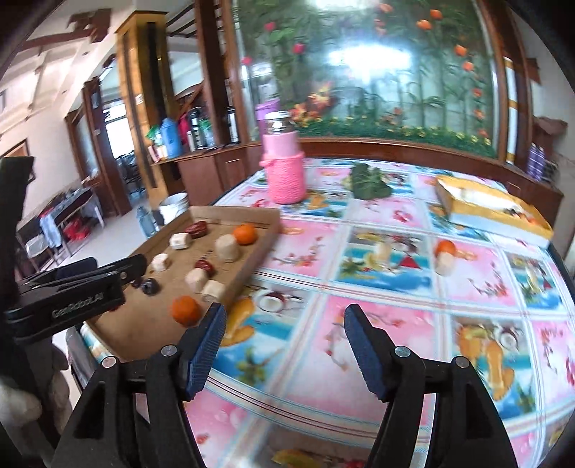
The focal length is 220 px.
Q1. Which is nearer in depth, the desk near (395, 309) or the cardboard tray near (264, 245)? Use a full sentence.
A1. When the desk near (395, 309) and the cardboard tray near (264, 245) are compared by distance to the camera, the closer is the desk.

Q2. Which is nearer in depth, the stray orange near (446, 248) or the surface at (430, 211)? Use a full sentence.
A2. When the stray orange near (446, 248) and the surface at (430, 211) are compared by distance to the camera, the closer is the stray orange near (446, 248).

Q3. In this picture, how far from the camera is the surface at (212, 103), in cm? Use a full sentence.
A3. The estimated depth of the surface at (212, 103) from the camera is 133.3 cm.

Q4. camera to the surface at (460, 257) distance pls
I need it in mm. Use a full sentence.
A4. From the viewpoint of this photo, the surface at (460, 257) is 251 mm away.

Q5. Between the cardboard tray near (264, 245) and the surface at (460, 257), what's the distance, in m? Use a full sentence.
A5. The cardboard tray near (264, 245) and the surface at (460, 257) sit about 0.295 m from each other.

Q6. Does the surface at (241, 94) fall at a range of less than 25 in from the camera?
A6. no

